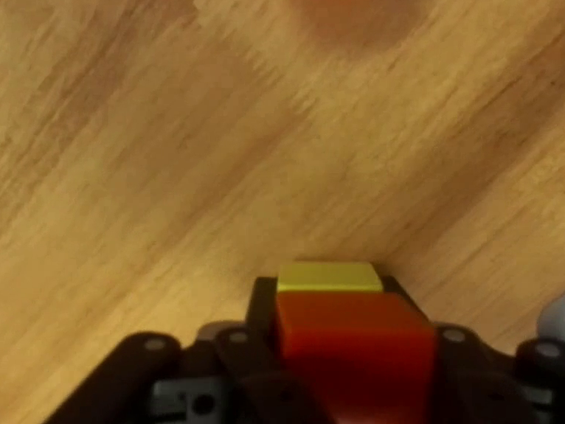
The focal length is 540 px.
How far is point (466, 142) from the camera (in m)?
0.16
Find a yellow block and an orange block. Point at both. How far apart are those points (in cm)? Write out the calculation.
Yellow block: at (329, 276), depth ~ 15.8 cm
Orange block: at (356, 358), depth ~ 12.3 cm
Difference across the image ~ 1.7 cm
Depth difference = 15.8 - 12.3 = 3.5 cm
Straight-line distance = sqrt(difference across the image**2 + depth difference**2) = sqrt(1.7**2 + 3.5**2) = 3.9 cm
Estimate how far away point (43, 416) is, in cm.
19.6
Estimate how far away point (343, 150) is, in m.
0.16
